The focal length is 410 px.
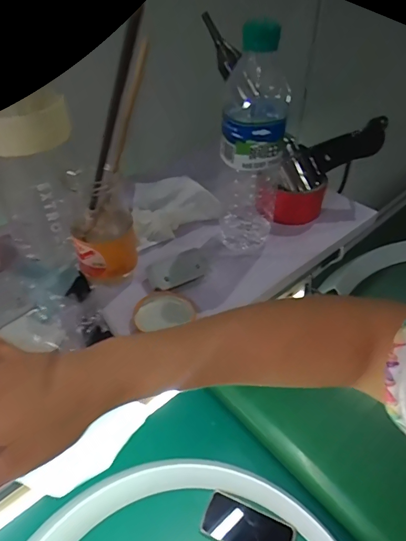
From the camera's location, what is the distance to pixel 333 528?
2.432 ft

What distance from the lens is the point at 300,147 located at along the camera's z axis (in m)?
0.48

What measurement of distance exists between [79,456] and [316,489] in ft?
2.00

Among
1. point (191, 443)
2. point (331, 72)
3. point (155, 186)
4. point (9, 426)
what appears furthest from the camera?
point (191, 443)

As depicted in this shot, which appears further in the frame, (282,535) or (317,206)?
(282,535)

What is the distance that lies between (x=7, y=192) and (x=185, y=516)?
652mm

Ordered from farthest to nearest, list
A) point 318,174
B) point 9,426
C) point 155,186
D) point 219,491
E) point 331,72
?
point 219,491 > point 331,72 > point 155,186 > point 318,174 > point 9,426

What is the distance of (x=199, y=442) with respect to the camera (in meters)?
0.89

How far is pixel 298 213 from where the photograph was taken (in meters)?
0.49

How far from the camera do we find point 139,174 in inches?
24.03

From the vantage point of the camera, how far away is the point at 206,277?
43.3 cm

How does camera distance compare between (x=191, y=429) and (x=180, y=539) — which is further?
(x=191, y=429)

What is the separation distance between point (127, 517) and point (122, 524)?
0.045 feet

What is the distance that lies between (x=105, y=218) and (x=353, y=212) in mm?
320

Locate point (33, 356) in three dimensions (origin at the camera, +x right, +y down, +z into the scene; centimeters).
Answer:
(-13.0, 6.6, 31.3)

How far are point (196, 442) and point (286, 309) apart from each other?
0.65 metres

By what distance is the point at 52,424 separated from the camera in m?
0.28

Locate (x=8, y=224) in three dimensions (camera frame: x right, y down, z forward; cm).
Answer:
(-19.7, -4.6, 41.3)

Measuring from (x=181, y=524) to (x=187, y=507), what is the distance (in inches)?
1.18

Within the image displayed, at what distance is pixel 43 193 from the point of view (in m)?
0.39

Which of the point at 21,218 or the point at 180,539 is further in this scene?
the point at 180,539

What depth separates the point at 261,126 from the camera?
1.239 ft

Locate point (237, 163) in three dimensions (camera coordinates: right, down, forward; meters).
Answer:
(0.033, -0.103, 0.392)
